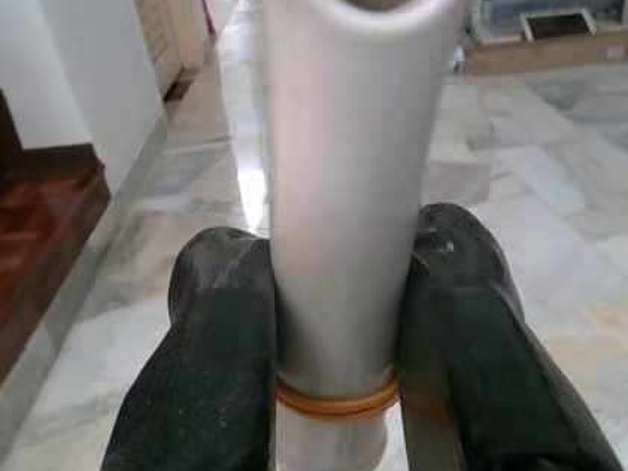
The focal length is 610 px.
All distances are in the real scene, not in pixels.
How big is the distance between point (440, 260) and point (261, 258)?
0.083 ft

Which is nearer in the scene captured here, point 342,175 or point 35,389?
point 342,175

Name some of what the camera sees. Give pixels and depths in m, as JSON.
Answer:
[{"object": "broom", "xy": [354, 139], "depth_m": 0.070}]

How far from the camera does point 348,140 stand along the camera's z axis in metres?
0.07

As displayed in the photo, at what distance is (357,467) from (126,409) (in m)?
0.06

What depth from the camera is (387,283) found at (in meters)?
0.09

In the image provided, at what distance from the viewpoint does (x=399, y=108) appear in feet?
0.23

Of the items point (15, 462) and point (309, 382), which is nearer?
point (309, 382)

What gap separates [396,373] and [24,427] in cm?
112.6

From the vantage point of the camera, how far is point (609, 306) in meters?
1.12

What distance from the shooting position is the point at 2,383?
1.01m

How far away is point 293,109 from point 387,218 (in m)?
0.02

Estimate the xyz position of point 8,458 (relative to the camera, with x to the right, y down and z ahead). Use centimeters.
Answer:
(-50.6, 36.9, 99.3)

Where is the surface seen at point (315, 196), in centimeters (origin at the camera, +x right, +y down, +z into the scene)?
(0.0, -0.5, 7.6)

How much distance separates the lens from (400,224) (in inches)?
3.17

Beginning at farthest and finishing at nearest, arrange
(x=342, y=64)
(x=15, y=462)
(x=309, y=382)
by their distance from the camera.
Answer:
(x=15, y=462)
(x=309, y=382)
(x=342, y=64)

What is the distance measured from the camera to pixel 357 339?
87mm

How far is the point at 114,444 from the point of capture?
0.210 ft
